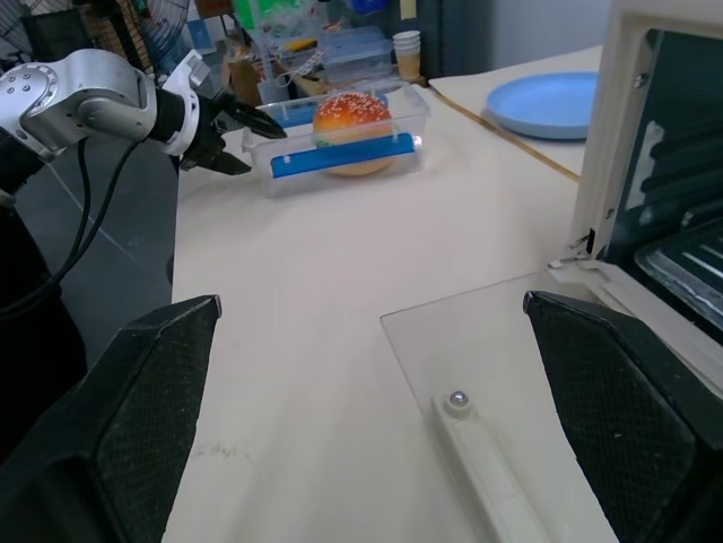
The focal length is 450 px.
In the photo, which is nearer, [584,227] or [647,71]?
[647,71]

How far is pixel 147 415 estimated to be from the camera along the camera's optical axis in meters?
0.066

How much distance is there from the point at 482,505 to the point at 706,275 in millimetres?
188

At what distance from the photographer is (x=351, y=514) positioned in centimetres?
21.3

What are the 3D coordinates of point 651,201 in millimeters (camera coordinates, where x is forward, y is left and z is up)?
(269, -180, 42)

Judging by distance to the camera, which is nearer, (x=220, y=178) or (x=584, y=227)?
(x=584, y=227)

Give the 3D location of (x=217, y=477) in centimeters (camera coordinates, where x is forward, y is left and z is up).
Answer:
(24.1, 7.5, -11.3)

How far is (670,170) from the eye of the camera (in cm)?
25.8

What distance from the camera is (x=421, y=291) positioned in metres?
0.333

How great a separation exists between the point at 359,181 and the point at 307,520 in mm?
353

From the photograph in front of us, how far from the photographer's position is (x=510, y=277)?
32.7 centimetres

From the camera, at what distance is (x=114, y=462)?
0.058 metres

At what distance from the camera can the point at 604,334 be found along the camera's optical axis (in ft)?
0.243

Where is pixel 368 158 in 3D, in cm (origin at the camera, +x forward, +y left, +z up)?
(45.3, -1.4, 11.3)

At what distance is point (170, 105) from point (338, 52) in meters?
0.860

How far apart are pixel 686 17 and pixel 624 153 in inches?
2.88

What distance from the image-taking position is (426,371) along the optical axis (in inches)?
10.75

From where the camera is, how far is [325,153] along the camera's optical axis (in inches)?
17.74

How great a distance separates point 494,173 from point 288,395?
0.316 meters

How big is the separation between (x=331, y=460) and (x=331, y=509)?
0.026 metres

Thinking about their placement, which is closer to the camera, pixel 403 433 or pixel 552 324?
pixel 552 324

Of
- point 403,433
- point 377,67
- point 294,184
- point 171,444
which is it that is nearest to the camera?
point 171,444

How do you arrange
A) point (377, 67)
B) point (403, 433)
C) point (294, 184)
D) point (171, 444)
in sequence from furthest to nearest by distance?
point (377, 67)
point (294, 184)
point (403, 433)
point (171, 444)
